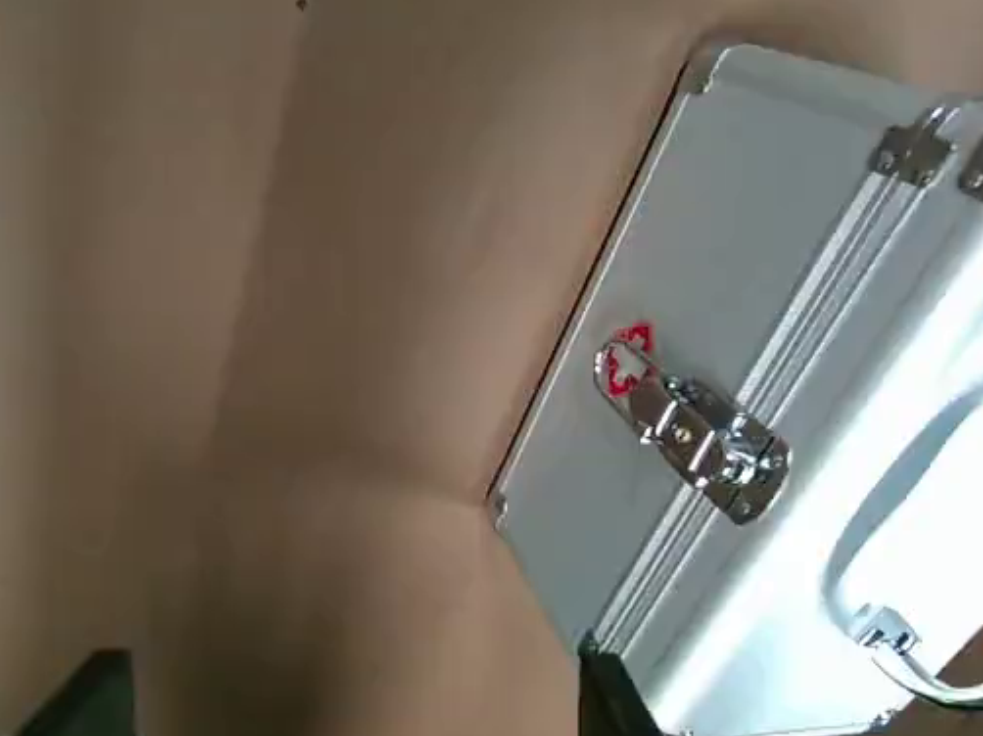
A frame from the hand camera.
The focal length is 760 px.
Prompt: From fingertips to the metal latch, what's the distance, in inches? Tell me briefly.
Response: Something like 7 inches.

